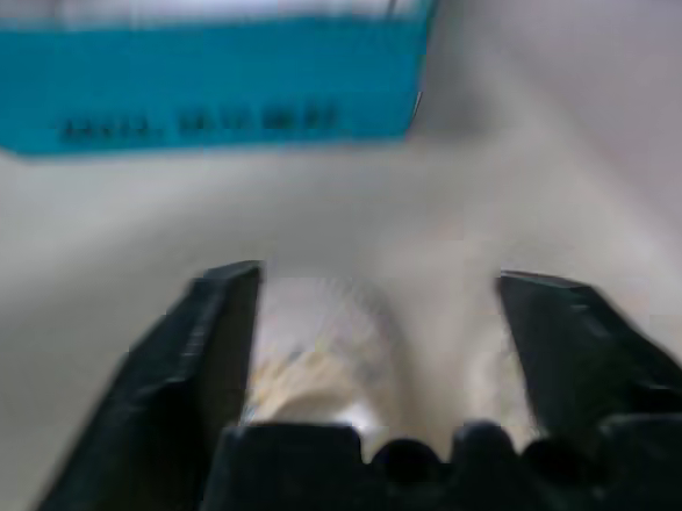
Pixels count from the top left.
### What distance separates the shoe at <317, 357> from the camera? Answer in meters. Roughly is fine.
~0.20 m

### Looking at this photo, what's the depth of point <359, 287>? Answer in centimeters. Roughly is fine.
~21 cm

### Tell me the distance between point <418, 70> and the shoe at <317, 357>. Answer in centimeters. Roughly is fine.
~13 cm

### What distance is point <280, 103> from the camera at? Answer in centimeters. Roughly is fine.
~22 cm

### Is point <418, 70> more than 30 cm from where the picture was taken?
no

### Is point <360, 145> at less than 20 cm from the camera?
no

